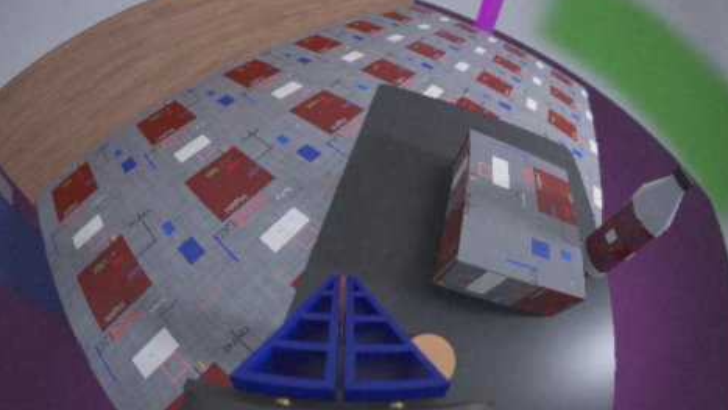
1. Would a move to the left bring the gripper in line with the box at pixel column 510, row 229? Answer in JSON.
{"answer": false}
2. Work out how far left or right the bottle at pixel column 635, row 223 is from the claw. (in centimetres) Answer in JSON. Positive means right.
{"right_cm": 32}
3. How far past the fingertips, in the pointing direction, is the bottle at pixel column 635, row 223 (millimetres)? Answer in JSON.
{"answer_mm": 60}
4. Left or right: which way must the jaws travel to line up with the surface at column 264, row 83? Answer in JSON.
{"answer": "left"}
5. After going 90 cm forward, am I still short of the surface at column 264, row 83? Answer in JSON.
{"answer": false}
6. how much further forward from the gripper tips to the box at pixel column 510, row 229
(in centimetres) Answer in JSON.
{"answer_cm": 9}
